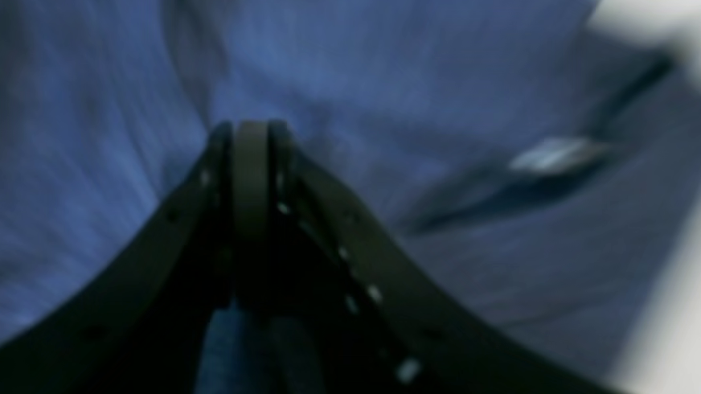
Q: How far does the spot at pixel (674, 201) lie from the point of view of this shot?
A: 140mm
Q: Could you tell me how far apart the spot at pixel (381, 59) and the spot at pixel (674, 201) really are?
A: 95mm
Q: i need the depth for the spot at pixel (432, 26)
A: 148mm
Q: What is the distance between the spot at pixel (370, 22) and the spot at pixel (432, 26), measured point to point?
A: 20mm
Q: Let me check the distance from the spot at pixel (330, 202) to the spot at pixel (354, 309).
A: 23mm
